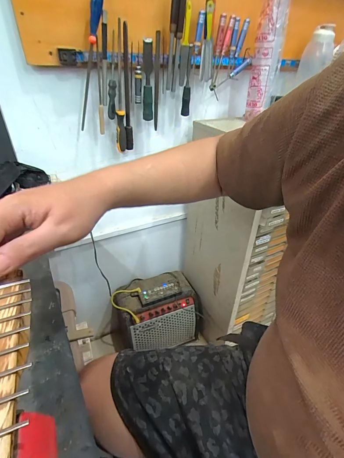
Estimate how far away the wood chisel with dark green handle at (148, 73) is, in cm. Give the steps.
Opposite edges: (148, 38), (147, 121)
Physical size ≈ 22.1 cm
Size in pixels = √((148 − 147)² + (121 − 38)²) = 83 px
Focal length ≈ 260 px
Depth = focal length × physical size ÷ size in pixels = 260 × 22.1 ÷ 83 = 69.2 cm
